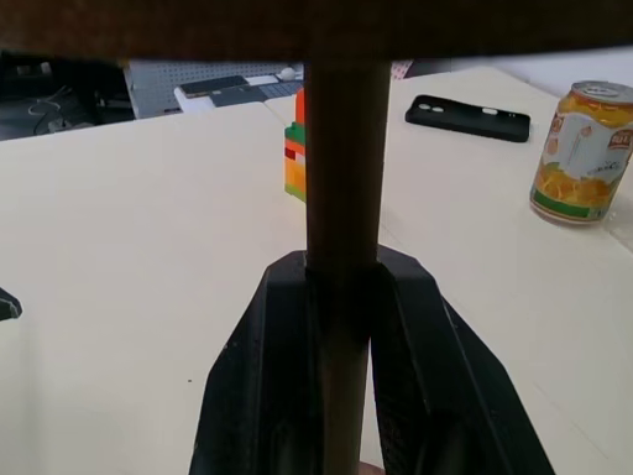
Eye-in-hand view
Operator: Which sits in front relative to the camera, the surface at (45,460) or the surface at (402,304)?
Robot: surface at (402,304)
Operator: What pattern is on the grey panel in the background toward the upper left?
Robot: rows of small dots or holes
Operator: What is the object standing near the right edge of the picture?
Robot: a drink can
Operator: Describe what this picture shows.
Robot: Black gripper fingers are around a brown stick-like object above a white table, with a drink can, a black phone case and some colorful toy blocks behind it.
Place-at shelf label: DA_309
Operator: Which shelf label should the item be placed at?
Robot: The item should be placed at shelf label DA_309.
